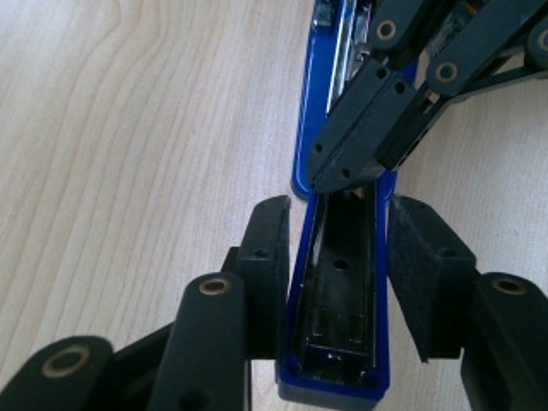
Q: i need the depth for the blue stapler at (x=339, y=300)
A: 8.3 centimetres
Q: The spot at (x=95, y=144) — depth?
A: 20.0 centimetres
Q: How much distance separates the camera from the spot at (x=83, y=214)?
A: 19.3 centimetres
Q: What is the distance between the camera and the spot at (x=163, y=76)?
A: 20.5 centimetres
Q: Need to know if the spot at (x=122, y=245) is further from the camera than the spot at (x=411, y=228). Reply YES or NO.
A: YES
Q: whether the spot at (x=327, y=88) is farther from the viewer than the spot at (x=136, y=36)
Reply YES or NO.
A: NO
